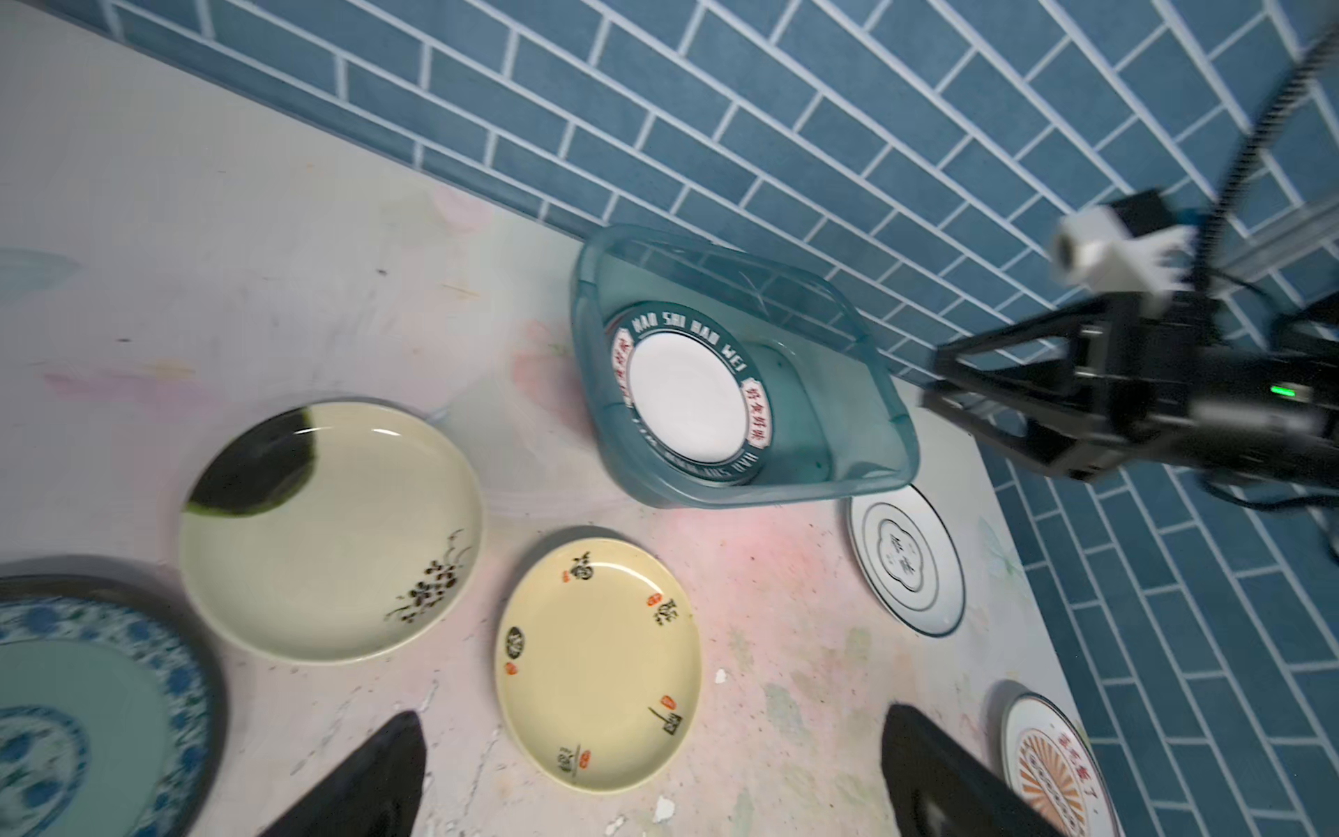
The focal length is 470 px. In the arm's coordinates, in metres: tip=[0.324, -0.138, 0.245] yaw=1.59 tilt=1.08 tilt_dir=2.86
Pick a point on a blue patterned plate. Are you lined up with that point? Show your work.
Blue patterned plate: pixel (114, 707)
Going straight down, the gripper lands at: (453, 735)
Gap right in the image ≈ -0.151 m
Gap up in the image ≈ 0.009 m
Image right, in the arm's axes = (cos(yaw), sin(yaw)) = (cos(1.59), sin(1.59)) = (-0.019, 1.000)
Image up, in the arm's axes = (-sin(yaw), cos(yaw)) = (-1.000, -0.019)
Move = gap right × image right + gap up × image up = -0.151 × (-0.019, 1.000) + 0.009 × (-1.000, -0.019) = (-0.006, -0.151) m
Goal = tip + move = (0.324, -0.138) + (-0.006, -0.151) = (0.318, -0.289) m
Distance to move = √((-0.006)² + (-0.151)²) = 0.151 m
Lined up (within 0.02 m)? 0.151 ≥ 0.02, so no
